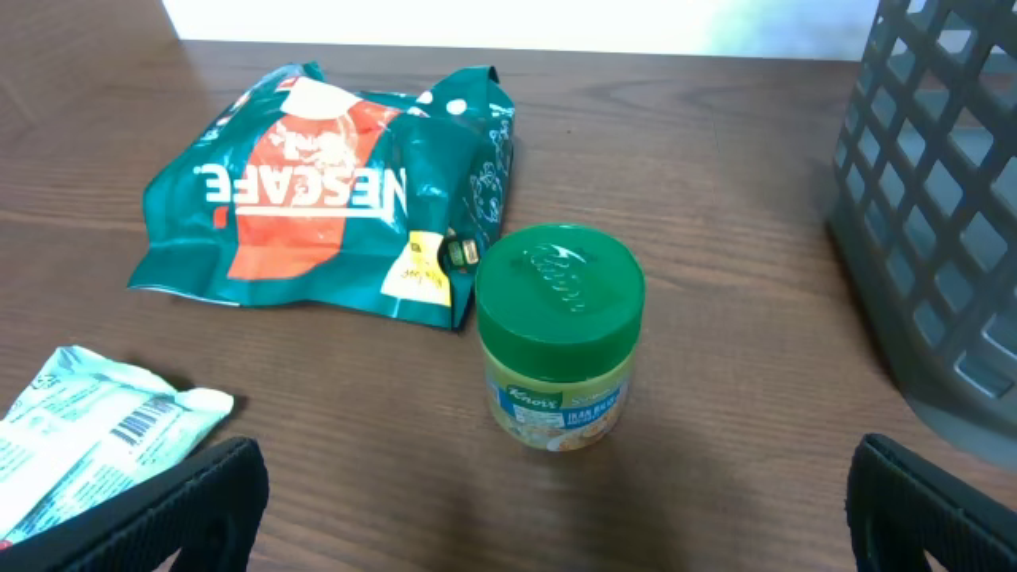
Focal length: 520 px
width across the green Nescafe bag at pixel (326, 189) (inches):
4.9
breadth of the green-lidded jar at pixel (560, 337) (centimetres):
6.0
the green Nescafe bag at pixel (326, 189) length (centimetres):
19.8
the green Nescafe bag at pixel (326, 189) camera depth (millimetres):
291
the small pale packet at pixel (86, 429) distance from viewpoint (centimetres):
21.3
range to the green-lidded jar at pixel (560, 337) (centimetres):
18.1
